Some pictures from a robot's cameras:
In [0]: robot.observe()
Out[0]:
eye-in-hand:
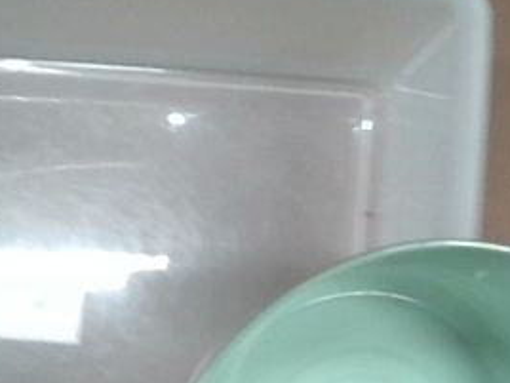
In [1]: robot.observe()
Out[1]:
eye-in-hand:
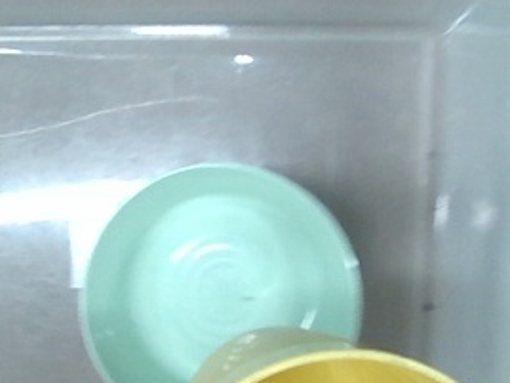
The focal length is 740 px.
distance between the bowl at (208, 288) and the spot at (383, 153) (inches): 4.2
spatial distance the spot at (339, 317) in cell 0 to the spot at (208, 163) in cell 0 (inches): 6.5
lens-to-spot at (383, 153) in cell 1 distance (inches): 14.1
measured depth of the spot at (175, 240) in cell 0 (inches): 13.1
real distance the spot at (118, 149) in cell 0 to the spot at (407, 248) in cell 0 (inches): 8.2
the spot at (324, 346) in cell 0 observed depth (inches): 7.4
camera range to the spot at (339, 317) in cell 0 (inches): 7.4
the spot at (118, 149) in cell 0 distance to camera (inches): 13.3
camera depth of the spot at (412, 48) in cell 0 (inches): 11.7
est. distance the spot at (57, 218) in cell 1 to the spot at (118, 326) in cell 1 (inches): 2.5
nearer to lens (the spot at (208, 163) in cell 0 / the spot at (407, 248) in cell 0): spot at (407, 248) in cell 0
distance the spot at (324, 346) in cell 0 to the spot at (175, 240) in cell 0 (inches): 6.2
